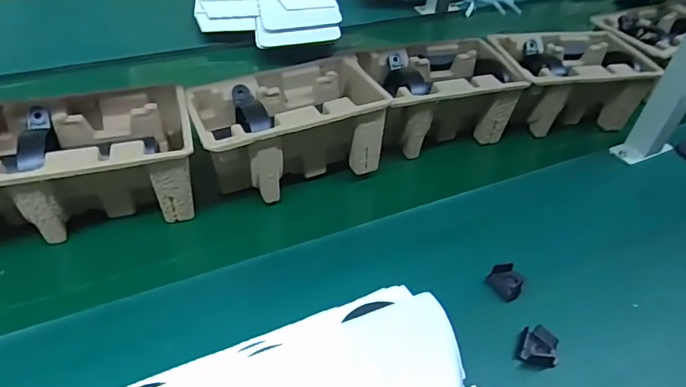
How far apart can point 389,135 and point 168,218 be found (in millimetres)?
307

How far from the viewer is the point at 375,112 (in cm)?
59.0

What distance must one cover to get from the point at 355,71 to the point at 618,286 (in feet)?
1.483

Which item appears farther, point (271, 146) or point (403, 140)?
point (403, 140)

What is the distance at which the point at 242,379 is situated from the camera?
404 mm

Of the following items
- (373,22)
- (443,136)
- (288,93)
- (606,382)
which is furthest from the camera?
(373,22)

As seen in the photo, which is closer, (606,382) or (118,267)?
(606,382)

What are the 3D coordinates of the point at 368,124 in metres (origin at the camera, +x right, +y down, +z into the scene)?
(0.031, -0.084, 0.593)

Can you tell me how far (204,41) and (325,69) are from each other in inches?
14.46

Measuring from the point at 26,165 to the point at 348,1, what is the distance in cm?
83.0

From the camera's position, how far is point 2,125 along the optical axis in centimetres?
55.0

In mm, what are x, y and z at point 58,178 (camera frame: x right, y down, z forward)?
(-281, -15, 484)

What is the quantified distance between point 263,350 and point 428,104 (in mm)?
376

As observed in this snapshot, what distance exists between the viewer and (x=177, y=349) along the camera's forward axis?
48.0 cm

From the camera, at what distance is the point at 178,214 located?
1.869 ft

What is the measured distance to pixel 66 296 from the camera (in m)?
0.537

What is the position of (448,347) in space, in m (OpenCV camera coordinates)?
(0.094, 0.137, 0.435)

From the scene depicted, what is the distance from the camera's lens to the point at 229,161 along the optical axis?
0.544 m

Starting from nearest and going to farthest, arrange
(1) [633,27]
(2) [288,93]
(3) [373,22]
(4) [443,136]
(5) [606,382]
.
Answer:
(5) [606,382], (2) [288,93], (4) [443,136], (1) [633,27], (3) [373,22]

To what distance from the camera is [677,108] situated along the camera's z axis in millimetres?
674

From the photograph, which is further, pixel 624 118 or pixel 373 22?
pixel 373 22

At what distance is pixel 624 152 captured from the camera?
0.726 meters

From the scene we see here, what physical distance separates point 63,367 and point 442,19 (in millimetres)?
994
